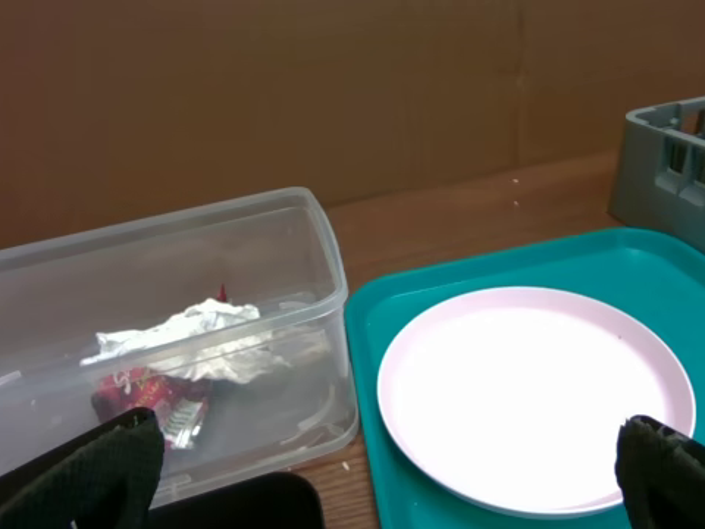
Along the camera's viewing axis, how much farther is pixel (450, 146) than pixel (109, 75) (mm)? 89 millimetres.
Estimate the camera's range to pixel (595, 463). I need it in mm. 247 millimetres.
Not the pixel distance, the real one: how far is pixel (614, 357) from pixel (504, 484) (mm)? 117 millimetres.
